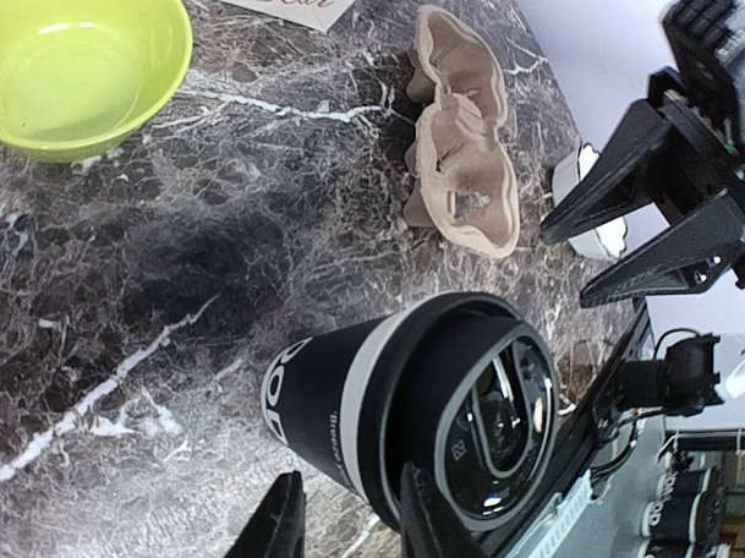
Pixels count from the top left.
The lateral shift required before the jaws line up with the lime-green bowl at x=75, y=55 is 0.143 meters to the left.
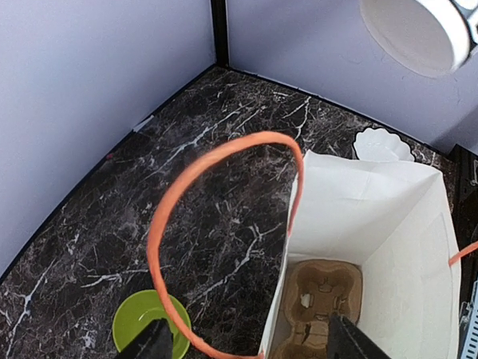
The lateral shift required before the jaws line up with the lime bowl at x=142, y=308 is 0.149 meters to the left.
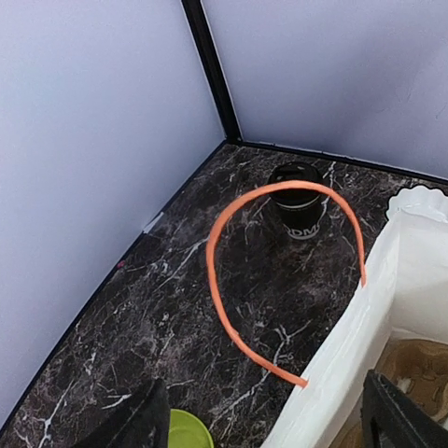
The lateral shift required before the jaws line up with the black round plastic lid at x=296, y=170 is 0.054 meters to the right.
